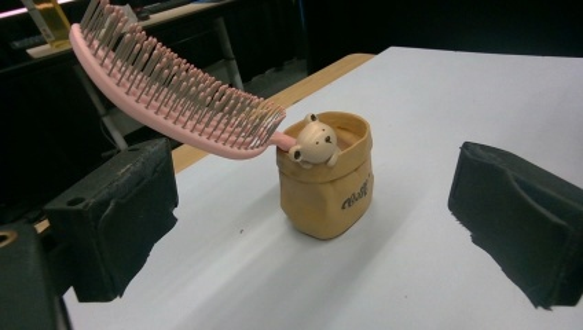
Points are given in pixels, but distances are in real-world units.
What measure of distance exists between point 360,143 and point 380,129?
16.2 cm

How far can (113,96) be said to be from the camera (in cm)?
12.8

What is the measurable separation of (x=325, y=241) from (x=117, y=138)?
1.520 metres

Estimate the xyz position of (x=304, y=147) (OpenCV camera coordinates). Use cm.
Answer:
(0.8, -1.1, 19.3)

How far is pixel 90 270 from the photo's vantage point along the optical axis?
0.064m

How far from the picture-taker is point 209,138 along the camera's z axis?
158mm

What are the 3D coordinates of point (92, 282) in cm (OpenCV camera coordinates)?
(-4.4, 2.6, 6.5)

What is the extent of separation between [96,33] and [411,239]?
0.241 metres

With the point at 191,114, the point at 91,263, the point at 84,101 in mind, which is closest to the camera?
the point at 91,263

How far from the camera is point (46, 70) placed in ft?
2.670

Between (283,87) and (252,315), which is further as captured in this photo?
(283,87)

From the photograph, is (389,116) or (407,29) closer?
(389,116)

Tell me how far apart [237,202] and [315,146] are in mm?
145

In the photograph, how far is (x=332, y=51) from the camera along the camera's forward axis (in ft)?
4.935

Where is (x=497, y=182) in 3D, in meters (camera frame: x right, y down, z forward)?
(0.052, 0.004, 0.075)

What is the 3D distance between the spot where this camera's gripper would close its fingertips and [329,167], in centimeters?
9.8

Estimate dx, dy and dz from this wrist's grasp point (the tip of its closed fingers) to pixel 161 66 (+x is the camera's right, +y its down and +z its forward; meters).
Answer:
(-0.074, -0.050, 0.035)

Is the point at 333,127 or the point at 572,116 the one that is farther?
the point at 572,116

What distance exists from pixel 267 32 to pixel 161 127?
239.8 centimetres

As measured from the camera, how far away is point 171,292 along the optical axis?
234 millimetres

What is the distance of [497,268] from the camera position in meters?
0.204

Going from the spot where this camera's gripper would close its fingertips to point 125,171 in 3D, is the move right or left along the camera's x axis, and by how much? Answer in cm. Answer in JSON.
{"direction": "left", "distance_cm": 5.1}

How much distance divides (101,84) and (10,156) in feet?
5.181

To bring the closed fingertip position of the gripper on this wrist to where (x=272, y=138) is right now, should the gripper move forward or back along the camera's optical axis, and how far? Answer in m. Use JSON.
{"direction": "forward", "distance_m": 0.089}

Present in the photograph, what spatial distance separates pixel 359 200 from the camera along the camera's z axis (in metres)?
0.242

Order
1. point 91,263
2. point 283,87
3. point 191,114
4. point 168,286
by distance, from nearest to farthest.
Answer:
point 91,263
point 191,114
point 168,286
point 283,87

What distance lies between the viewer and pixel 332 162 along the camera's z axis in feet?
0.674
